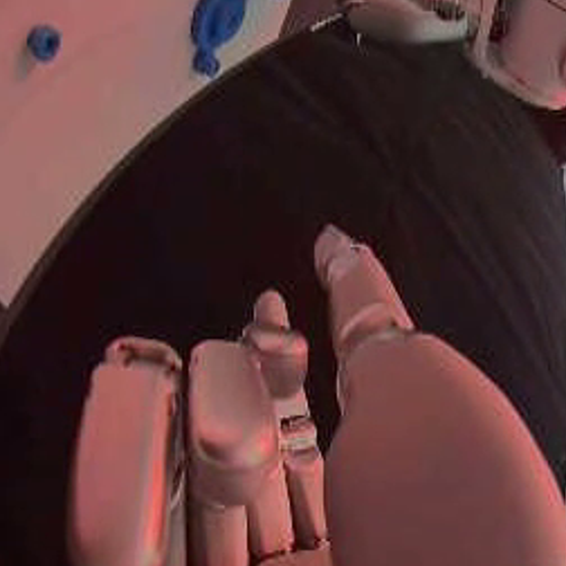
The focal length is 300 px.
> Which one's nearer, point (501, 376) or point (488, 259)? Answer in a sentence.
That's point (501, 376).
> Which one's nearer, point (445, 279) or point (515, 196)? Answer in a sentence.
That's point (445, 279).
> Which one's nearer, point (501, 297) or point (225, 187)? Answer in a sentence.
That's point (225, 187).
> How much is the distance from point (501, 376) to point (515, 196)? Tell me briefly.
Best guess: 80.1 cm.
> What's the camera's distance to point (234, 46)? Tell me briefly.
Roughly 30.0 cm.
